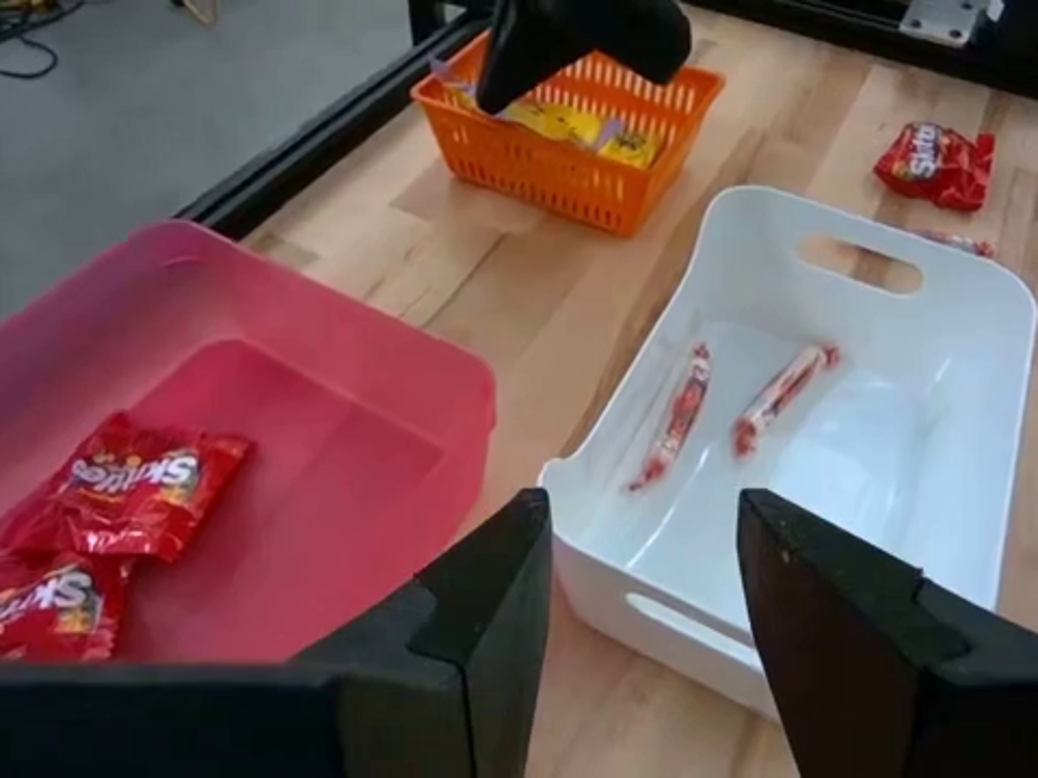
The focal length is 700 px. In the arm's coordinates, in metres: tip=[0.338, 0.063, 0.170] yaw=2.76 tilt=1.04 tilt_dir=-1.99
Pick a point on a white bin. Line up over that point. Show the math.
White bin: at (887, 452)
Spot straight below the gripper: (586, 766)
Offset right in the picture ≈ 0.140 m
Offset up in the picture ≈ 0.130 m
Picture right, in the arm's axes = (cos(yaw), sin(yaw)) = (cos(2.76), sin(2.76)) = (-0.928, 0.372)
Picture up, in the arm's axes = (-sin(yaw), cos(yaw)) = (-0.372, -0.928)
Move = offset right · picture right + offset up · picture up = 0.140 · (-0.928, 0.372) + 0.130 · (-0.372, -0.928) = (-0.178, -0.069) m
Goal = tip + move = (0.338, 0.063) + (-0.178, -0.069) = (0.160, -0.006) m
Distance to move = √((-0.178)² + (-0.069)²) = 0.191 m
Lined up before moving (within 0.02 m)? 0.191 ≥ 0.02, so no
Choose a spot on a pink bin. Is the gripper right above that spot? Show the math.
Pink bin: at (184, 333)
Spot straight below the gripper: (586, 766)
Offset right in the picture ≈ -0.197 m
Offset up in the picture ≈ 0.184 m
Picture right, in the arm's axes = (cos(yaw), sin(yaw)) = (cos(2.76), sin(2.76)) = (-0.928, 0.372)
Picture up, in the arm's axes = (-sin(yaw), cos(yaw)) = (-0.372, -0.928)
Move = offset right · picture right + offset up · picture up = -0.197 · (-0.928, 0.372) + 0.184 · (-0.372, -0.928) = (0.114, -0.244) m
Goal = tip + move = (0.338, 0.063) + (0.114, -0.244) = (0.452, -0.181) m
Distance to move = √(0.114² + (-0.244)²) = 0.269 m
Lined up (within 0.02 m)? 0.269 ≥ 0.02, so no
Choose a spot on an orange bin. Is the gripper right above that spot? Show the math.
Orange bin: at (604, 193)
Spot straight below the gripper: (586, 766)
Offset right in the picture ≈ 0.009 m
Offset up in the picture ≈ 0.276 m
Picture right, in the arm's axes = (cos(yaw), sin(yaw)) = (cos(2.76), sin(2.76)) = (-0.928, 0.372)
Picture up, in the arm's axes = (-sin(yaw), cos(yaw)) = (-0.372, -0.928)
Move = offset right · picture right + offset up · picture up = 0.009 · (-0.928, 0.372) + 0.276 · (-0.372, -0.928) = (-0.111, -0.253) m
Goal = tip + move = (0.338, 0.063) + (-0.111, -0.253) = (0.227, -0.190) m
Distance to move = √((-0.111)² + (-0.253)²) = 0.276 m
Lined up (within 0.02 m)? 0.276 ≥ 0.02, so no
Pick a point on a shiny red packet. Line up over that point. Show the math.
Shiny red packet: at (935, 165)
Spot straight below the gripper: (586, 766)
Offset right in the picture ≈ 0.218 m
Offset up in the picture ≈ 0.333 m
Picture right, in the arm's axes = (cos(yaw), sin(yaw)) = (cos(2.76), sin(2.76)) = (-0.928, 0.372)
Picture up, in the arm's axes = (-sin(yaw), cos(yaw)) = (-0.372, -0.928)
Move = offset right · picture right + offset up · picture up = 0.218 · (-0.928, 0.372) + 0.333 · (-0.372, -0.928) = (-0.326, -0.228) m
Goal = tip + move = (0.338, 0.063) + (-0.326, -0.228) = (0.012, -0.165) m
Distance to move = √((-0.326)² + (-0.228)²) = 0.398 m
Lined up before moving (within 0.02 m)? 0.398 ≥ 0.02, so no
